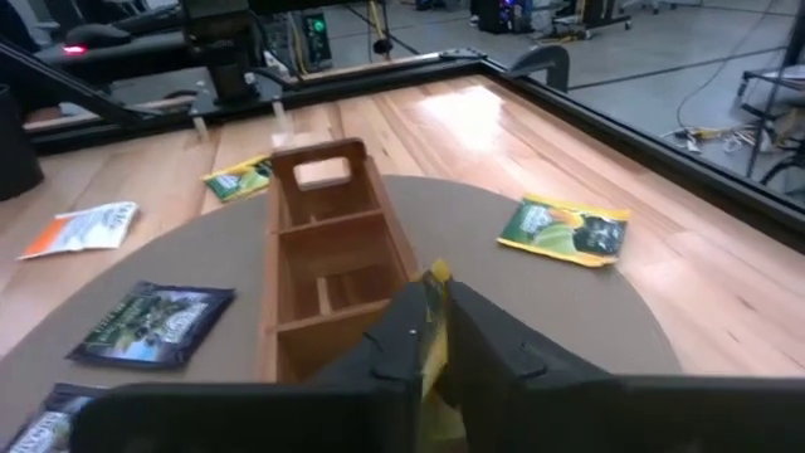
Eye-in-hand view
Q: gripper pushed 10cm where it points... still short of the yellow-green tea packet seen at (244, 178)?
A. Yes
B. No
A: A. Yes
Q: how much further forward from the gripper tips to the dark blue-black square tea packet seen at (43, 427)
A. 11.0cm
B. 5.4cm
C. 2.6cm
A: B. 5.4cm
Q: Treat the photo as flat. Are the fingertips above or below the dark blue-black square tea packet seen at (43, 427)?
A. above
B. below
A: A. above
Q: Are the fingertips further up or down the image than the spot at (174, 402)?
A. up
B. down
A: A. up
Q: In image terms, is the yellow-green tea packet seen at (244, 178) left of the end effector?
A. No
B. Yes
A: B. Yes
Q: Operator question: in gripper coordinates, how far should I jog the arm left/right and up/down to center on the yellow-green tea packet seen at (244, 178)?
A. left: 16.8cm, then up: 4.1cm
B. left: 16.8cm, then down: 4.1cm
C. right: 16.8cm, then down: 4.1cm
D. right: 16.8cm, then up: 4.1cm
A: B. left: 16.8cm, then down: 4.1cm
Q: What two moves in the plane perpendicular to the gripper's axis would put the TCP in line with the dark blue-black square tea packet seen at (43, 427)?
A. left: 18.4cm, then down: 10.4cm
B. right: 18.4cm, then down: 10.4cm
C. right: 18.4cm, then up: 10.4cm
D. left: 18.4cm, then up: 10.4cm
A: A. left: 18.4cm, then down: 10.4cm
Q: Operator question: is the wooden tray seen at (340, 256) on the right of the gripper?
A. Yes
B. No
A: B. No
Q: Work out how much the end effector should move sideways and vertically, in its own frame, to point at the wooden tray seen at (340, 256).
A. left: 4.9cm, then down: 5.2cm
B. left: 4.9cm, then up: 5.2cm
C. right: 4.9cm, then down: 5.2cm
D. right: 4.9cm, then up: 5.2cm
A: A. left: 4.9cm, then down: 5.2cm
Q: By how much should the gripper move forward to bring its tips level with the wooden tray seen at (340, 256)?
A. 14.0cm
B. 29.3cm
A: A. 14.0cm
